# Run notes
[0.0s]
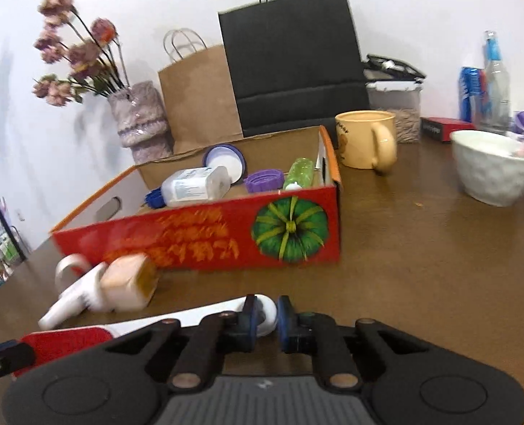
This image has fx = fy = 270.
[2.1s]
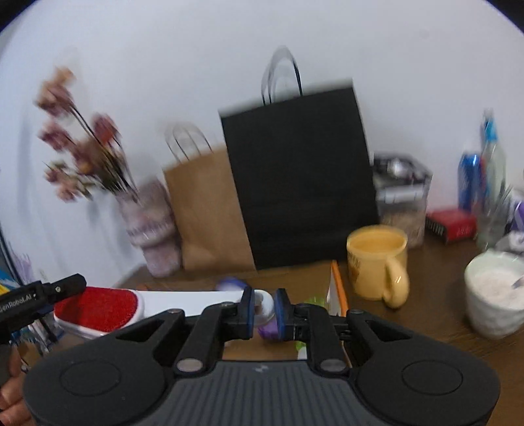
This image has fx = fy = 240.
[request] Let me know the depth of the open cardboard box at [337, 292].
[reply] 11 inches
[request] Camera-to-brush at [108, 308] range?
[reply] 6 inches
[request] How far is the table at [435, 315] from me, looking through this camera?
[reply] 10 inches
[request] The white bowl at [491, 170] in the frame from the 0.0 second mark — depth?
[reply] 8 inches
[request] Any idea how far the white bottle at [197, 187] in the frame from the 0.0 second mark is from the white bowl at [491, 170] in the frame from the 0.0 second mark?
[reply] 14 inches
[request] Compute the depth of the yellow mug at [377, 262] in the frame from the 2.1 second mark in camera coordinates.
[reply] 12 inches
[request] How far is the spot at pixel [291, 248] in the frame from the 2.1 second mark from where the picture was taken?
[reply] 18 inches
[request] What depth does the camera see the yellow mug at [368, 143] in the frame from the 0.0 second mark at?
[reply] 14 inches
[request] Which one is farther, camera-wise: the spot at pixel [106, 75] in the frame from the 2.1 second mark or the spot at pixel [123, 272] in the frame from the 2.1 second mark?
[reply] the spot at pixel [123, 272] in the frame from the 2.1 second mark
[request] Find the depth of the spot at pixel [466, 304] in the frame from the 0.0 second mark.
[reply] 5 inches
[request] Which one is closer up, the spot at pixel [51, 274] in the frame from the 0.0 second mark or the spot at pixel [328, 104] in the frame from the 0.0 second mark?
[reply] the spot at pixel [51, 274] in the frame from the 0.0 second mark
